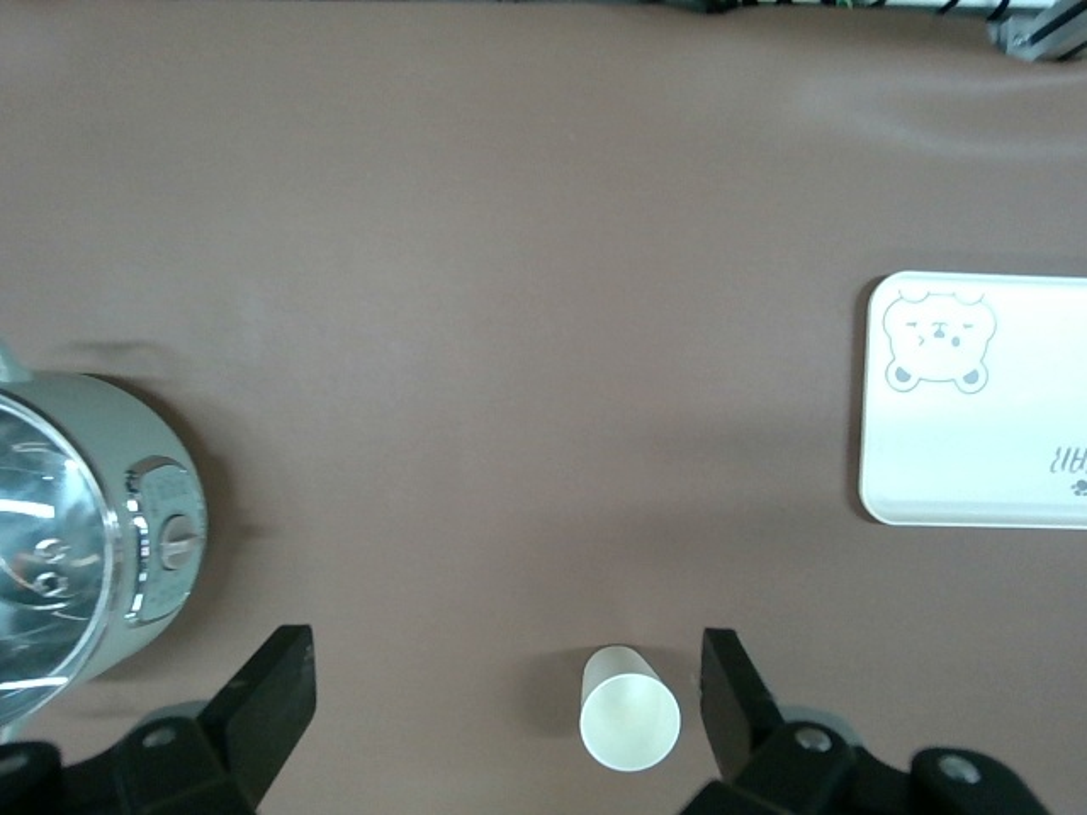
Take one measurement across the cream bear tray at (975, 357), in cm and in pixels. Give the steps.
Actual span ≈ 22.1 cm
Edge pixels: (972, 526), (977, 276)
Span in pixels = √((977 − 972)² + (526 − 276)²) = 250 px
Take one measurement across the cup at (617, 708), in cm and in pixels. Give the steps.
Actual span ≈ 7.3 cm
Edge pixels: (581, 708), (678, 708)
Span in pixels = 678 − 581 = 97 px
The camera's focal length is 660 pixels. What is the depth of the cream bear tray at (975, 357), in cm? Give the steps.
Depth = focal length × actual span / span in pixels = 660 × 22.1 / 250 = 58.3 cm
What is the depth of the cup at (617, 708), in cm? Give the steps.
Depth = focal length × actual span / span in pixels = 660 × 7.3 / 97 = 49.7 cm
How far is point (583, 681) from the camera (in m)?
0.552
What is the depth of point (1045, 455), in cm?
58.4
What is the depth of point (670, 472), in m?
0.577
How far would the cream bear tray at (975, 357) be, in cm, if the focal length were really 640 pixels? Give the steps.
Depth = focal length × actual span / span in pixels = 640 × 22.1 / 250 = 56.6 cm
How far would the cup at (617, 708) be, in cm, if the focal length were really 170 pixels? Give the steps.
Depth = focal length × actual span / span in pixels = 170 × 7.3 / 97 = 12.8 cm
